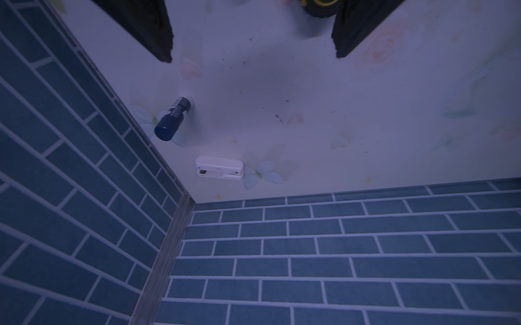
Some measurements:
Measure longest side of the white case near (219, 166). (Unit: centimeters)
approx. 10.5 centimetres

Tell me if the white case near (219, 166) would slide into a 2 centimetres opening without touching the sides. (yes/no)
no

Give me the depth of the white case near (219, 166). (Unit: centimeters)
approx. 40.2 centimetres

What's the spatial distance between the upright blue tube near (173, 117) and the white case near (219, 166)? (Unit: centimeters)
approx. 15.3 centimetres

